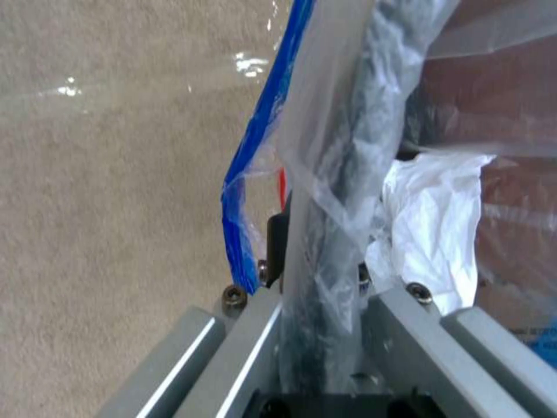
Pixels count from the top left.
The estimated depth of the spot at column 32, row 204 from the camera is 39.3 cm.
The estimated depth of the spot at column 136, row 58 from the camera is 43.1 cm.
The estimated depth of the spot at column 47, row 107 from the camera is 39.8 cm.
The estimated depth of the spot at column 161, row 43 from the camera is 44.1 cm.
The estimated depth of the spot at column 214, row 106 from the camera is 46.0 cm.
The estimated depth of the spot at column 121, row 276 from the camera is 41.7 cm.
